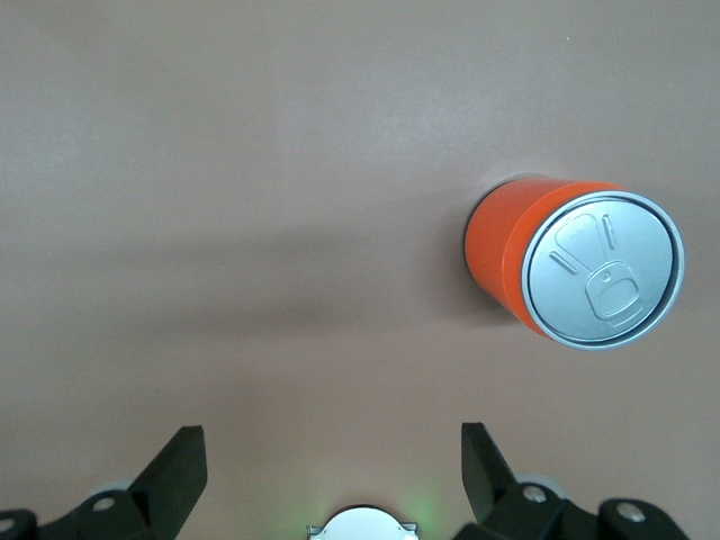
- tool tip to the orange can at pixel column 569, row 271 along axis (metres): 0.27
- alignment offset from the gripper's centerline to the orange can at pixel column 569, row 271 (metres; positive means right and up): (0.22, 0.03)
